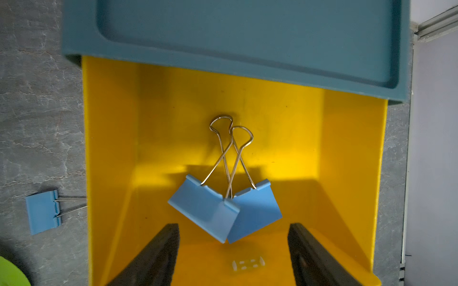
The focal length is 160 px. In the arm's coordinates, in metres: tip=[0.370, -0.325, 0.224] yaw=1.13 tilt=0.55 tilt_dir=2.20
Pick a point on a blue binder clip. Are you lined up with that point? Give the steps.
Blue binder clip: pixel (212, 211)
Going straight down, the gripper lands at: (198, 171)
Gap right in the picture ≈ -0.006 m, ignoring height (the point only appears right of the landing spot because of the viewpoint)
Gap up in the picture ≈ -0.002 m
Picture right, in the arm's axes = (cos(yaw), sin(yaw)) = (cos(1.13), sin(1.13)) = (0.427, 0.904)
Picture up, in the arm's axes = (-sin(yaw), cos(yaw)) = (-0.904, 0.427)
Move = gap right × picture right + gap up × picture up = -0.006 × (0.427, 0.904) + (-0.002) × (-0.904, 0.427) = (-0.001, -0.006) m
New position = tip + move = (0.370, -0.325) + (-0.001, -0.006) = (0.369, -0.331) m
Length of the move = √((-0.001)² + (-0.006)²) = 0.006 m
Lined up (within 0.02 m)? 0.006 < 0.02, so yes
